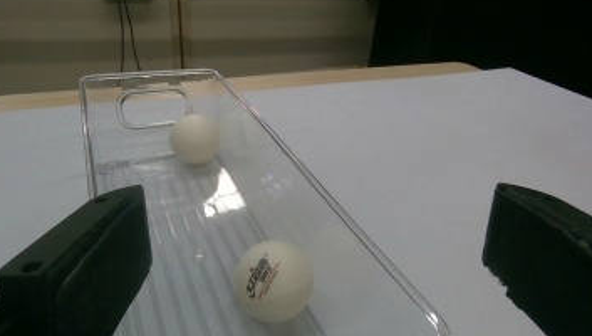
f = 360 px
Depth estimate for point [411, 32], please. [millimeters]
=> 1332 mm
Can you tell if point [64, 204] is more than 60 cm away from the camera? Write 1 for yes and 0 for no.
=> 0
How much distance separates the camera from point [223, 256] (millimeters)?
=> 222 mm
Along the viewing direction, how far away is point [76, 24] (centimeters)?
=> 120.9 cm
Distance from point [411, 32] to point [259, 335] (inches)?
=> 53.4 in
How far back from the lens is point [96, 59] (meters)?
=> 1.292 m
